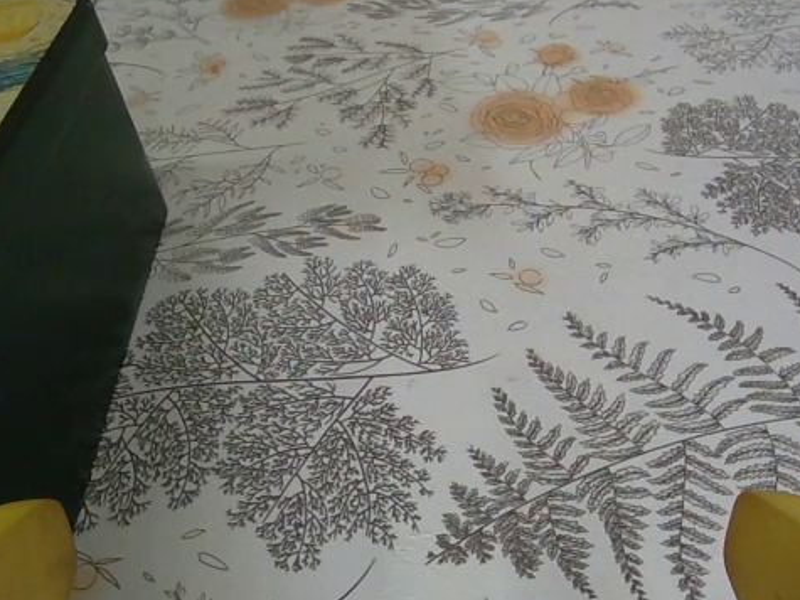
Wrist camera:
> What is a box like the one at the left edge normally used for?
It is normally used for holding and storing things.
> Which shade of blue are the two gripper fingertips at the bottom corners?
They are yellow, not blue.
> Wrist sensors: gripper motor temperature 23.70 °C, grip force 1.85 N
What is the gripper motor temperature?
The gripper motor temperature is 23.70 °C.
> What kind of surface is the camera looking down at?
A white surface printed with plants and flowers
> What lateral and vertical jog brings the TCP onto the line toward the box at 2,314 (m)?
0.089 m to the left and 0.002 m up.
